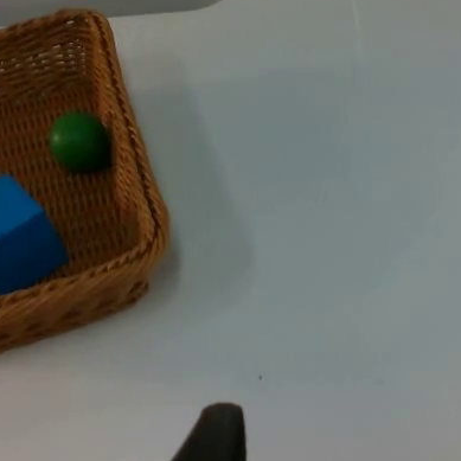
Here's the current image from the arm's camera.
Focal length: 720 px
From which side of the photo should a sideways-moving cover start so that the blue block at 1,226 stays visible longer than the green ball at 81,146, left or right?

right

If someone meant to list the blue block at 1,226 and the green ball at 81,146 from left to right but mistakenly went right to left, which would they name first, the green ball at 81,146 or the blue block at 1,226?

the green ball

